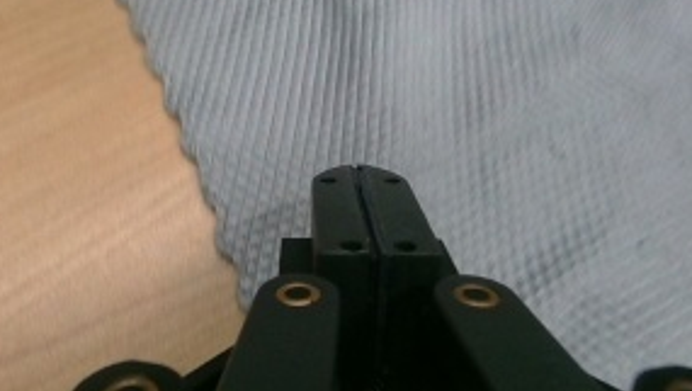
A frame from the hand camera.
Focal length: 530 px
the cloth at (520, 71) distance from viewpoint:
0.15 m
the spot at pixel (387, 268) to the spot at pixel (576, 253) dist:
0.06 m
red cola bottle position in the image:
not found
